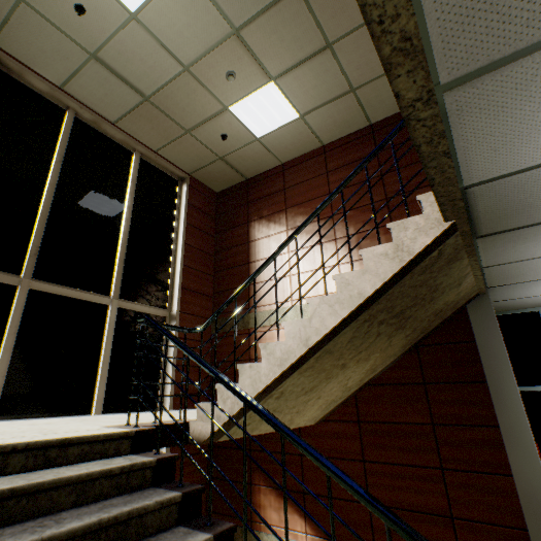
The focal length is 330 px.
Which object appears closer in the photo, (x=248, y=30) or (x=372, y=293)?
(x=372, y=293)

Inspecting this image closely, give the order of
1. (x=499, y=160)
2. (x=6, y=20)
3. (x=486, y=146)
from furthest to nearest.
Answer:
(x=6, y=20), (x=499, y=160), (x=486, y=146)

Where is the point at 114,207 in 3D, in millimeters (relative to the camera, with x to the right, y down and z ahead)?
(-2903, -1175, 5894)

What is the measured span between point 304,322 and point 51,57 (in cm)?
549

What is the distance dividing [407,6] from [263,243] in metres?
6.05

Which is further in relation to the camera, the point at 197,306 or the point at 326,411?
the point at 197,306

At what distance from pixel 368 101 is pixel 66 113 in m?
5.36

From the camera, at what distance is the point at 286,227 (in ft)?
22.5

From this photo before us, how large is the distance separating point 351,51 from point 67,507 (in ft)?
20.0

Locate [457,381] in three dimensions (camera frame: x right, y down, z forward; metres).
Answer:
(2.46, 1.46, 4.65)

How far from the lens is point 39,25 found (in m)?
4.23

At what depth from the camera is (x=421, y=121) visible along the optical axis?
159 centimetres

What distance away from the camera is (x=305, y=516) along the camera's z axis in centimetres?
523

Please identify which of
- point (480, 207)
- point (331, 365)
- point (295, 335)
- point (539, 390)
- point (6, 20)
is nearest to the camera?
point (480, 207)

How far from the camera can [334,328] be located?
2.93 m

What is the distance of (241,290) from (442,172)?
2290 mm

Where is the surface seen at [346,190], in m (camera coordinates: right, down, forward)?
(1.44, -1.56, 6.33)

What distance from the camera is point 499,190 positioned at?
7.79 ft

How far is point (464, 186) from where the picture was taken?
2.30 meters

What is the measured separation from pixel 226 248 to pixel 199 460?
13.9 feet

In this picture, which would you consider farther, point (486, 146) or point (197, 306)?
point (197, 306)

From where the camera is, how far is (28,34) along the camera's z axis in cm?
433

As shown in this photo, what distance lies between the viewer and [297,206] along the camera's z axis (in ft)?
22.5
